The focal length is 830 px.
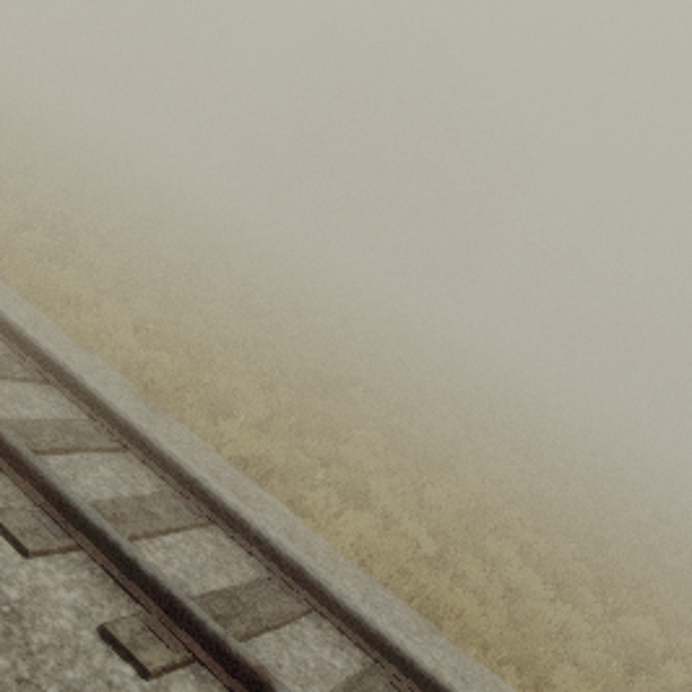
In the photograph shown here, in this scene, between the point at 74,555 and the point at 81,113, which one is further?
the point at 81,113

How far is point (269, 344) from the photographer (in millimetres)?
15273

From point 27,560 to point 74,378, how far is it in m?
2.75

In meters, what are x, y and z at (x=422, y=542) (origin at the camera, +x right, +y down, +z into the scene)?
(0.93, 2.27, 9.99)

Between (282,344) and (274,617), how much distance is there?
1048 cm

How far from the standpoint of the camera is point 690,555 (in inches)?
803

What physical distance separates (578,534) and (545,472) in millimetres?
4745

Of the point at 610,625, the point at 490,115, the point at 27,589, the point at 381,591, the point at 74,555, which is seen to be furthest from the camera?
the point at 490,115

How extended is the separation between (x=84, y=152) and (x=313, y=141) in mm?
27787

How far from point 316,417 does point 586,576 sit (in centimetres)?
482

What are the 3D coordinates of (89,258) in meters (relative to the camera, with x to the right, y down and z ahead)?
(-4.58, -1.63, 15.12)

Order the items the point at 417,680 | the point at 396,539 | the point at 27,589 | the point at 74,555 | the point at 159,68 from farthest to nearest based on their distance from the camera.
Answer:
the point at 159,68
the point at 396,539
the point at 417,680
the point at 74,555
the point at 27,589

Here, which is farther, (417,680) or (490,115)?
(490,115)

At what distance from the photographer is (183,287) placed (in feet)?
55.9

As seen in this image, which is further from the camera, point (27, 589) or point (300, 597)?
point (300, 597)

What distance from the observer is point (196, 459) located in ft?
28.1

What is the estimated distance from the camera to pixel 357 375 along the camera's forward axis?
19.8 meters

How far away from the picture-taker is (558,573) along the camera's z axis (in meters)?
12.4

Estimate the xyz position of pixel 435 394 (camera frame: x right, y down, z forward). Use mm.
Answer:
(2501, 1226, 22777)

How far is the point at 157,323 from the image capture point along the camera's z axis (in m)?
13.6

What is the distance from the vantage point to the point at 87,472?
261 inches
